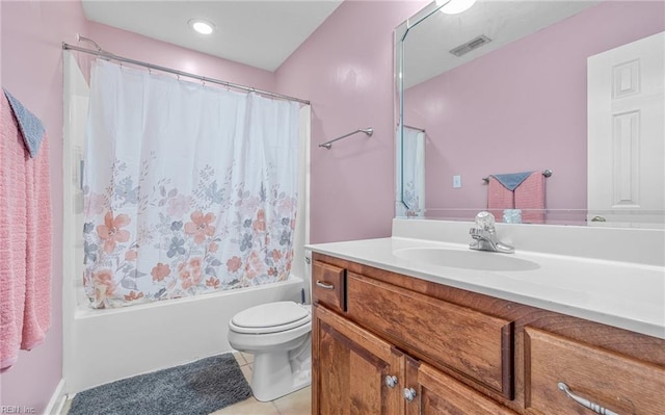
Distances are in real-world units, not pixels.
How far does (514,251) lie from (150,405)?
181 cm

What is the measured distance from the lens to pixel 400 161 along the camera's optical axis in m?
1.48

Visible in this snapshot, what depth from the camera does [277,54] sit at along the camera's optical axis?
98.9 inches

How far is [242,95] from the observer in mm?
2000

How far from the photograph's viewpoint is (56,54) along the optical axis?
1.40 m

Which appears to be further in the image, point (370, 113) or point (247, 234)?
point (247, 234)

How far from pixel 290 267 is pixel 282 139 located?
3.23 ft

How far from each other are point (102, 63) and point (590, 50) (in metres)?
2.21

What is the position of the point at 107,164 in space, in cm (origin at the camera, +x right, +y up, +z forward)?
(-126, 24, 161)

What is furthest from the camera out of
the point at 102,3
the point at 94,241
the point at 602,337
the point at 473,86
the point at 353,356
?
the point at 102,3

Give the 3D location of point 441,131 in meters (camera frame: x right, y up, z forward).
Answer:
(0.51, 0.35, 1.34)

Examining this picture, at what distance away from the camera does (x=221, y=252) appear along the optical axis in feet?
6.40

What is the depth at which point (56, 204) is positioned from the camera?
1.42 metres

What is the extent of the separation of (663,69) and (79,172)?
101 inches

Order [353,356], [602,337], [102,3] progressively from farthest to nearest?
[102,3], [353,356], [602,337]

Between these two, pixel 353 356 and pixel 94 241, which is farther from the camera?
pixel 94 241

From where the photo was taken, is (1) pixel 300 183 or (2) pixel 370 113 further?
(1) pixel 300 183

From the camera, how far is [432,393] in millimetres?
671

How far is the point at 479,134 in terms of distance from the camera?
3.92ft

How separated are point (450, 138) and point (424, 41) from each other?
1.65 feet

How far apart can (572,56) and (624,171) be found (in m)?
0.40

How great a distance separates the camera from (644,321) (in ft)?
1.28

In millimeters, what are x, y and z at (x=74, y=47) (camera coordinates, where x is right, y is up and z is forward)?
(-1377, 854, 1528)
